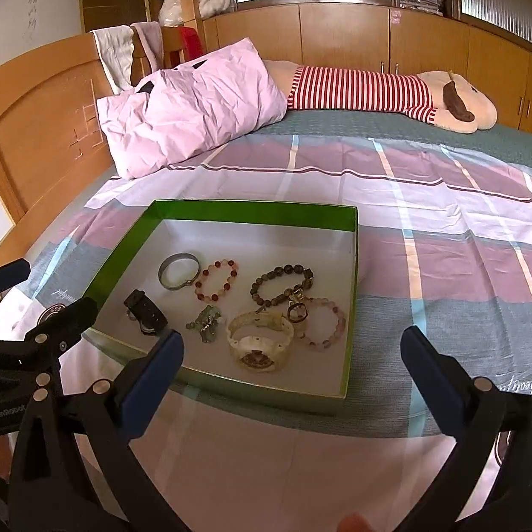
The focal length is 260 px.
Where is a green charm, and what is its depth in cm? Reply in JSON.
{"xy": [206, 320], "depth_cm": 26.9}
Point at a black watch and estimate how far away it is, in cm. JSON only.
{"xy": [145, 312], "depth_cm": 22.4}
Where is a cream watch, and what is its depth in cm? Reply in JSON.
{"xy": [260, 340], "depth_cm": 21.6}
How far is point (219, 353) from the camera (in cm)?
25.1
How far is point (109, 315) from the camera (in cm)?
26.0
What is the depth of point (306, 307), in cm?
28.3
